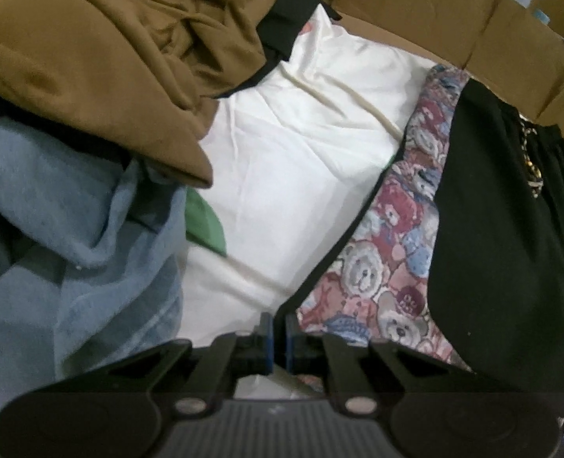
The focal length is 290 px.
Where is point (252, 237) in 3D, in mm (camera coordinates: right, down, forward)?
(-18, 5, 177)

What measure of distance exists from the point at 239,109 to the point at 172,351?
19.1 cm

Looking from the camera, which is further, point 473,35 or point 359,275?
point 473,35

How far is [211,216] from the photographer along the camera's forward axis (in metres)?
0.178

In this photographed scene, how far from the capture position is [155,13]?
15.8cm

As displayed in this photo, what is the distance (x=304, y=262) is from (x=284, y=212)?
3.4 centimetres

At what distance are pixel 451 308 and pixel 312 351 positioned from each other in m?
0.158

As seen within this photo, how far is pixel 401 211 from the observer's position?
0.213 m

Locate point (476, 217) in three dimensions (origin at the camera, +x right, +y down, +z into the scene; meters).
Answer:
(0.182, -0.013, 0.232)

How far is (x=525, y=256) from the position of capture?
226 millimetres

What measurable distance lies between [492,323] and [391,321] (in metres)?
0.106

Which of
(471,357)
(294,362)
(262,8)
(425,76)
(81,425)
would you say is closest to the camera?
(81,425)

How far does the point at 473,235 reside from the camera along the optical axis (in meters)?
0.222

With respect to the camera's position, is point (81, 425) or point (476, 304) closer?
point (81, 425)

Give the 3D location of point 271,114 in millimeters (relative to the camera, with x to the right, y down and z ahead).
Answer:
(-8, -91, 221)

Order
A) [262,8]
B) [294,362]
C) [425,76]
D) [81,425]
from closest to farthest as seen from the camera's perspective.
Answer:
[81,425] → [294,362] → [262,8] → [425,76]

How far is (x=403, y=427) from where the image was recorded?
0.163ft

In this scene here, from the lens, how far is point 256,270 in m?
0.170

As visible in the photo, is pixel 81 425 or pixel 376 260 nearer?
pixel 81 425

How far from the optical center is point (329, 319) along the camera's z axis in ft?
0.560

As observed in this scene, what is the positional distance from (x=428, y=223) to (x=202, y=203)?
0.173 metres

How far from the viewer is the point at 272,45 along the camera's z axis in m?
0.233

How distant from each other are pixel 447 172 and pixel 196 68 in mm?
239
